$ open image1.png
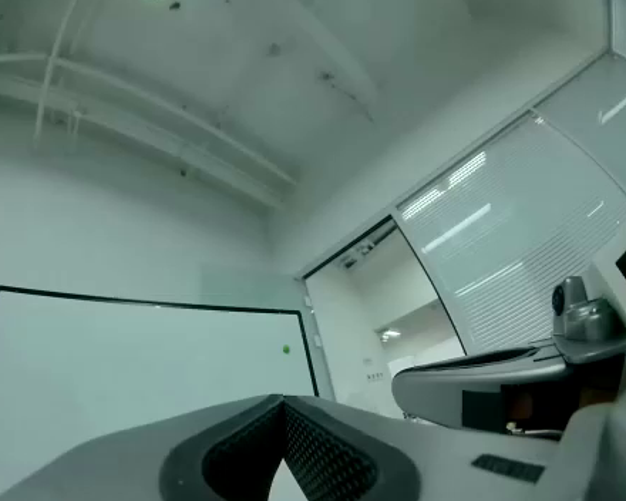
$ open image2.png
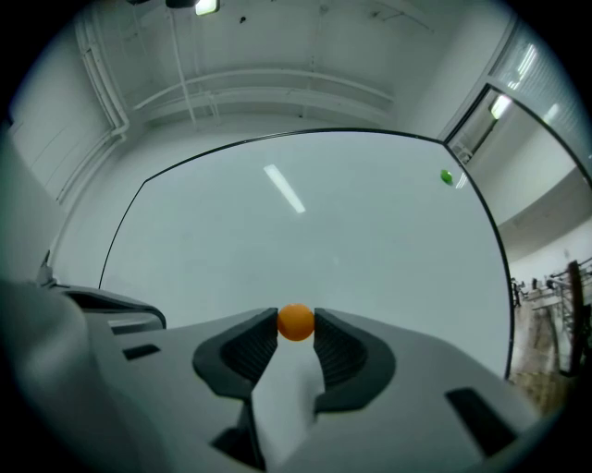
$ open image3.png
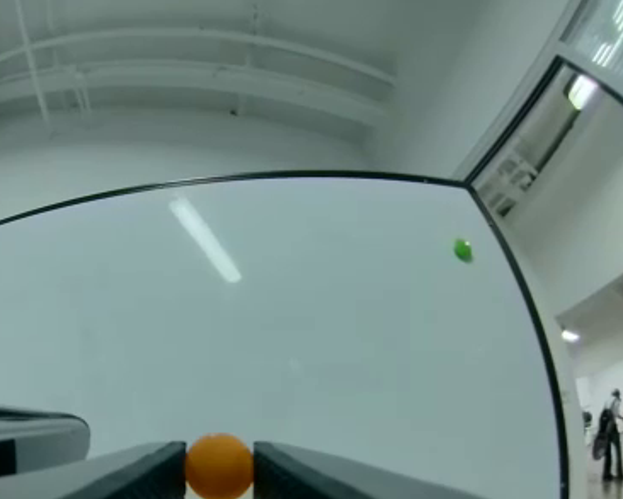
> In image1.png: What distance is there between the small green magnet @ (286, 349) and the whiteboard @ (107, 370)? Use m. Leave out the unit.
0.61
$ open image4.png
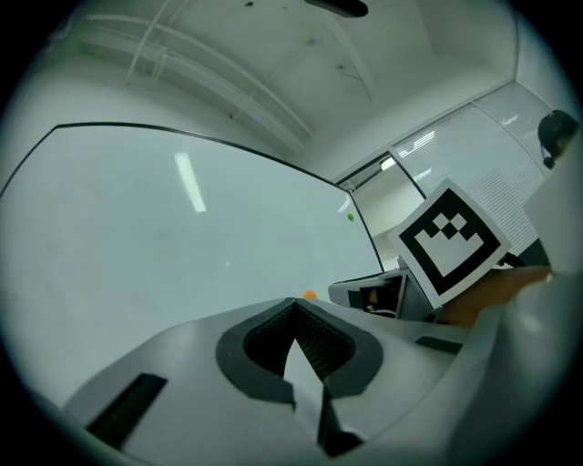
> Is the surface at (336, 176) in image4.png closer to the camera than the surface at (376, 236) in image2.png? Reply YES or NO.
NO
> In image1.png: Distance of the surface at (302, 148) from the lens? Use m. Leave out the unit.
2.37
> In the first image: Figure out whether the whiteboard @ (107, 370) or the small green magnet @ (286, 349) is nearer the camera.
whiteboard
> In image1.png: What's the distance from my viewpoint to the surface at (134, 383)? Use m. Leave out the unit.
0.39
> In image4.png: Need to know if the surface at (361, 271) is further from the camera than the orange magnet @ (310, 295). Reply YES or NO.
YES
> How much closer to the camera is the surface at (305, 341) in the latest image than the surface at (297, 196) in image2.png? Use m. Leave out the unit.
0.14
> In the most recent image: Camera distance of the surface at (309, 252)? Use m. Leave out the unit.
0.29
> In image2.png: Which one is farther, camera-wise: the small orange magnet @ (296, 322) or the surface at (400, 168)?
surface at (400, 168)
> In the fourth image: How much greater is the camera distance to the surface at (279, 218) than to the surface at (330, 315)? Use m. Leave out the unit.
0.22
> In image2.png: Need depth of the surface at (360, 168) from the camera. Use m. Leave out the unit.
0.22
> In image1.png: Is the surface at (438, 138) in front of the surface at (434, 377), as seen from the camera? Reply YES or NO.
NO
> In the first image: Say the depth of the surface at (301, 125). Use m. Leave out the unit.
2.18
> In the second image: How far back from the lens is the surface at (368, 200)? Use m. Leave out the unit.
0.19
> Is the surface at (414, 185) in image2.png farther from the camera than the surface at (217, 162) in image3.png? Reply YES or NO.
NO
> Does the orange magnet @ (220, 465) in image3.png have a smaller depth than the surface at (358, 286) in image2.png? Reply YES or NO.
YES
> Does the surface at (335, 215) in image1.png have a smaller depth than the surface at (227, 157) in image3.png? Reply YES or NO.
NO
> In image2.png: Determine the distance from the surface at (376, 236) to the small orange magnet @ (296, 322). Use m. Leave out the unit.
0.14
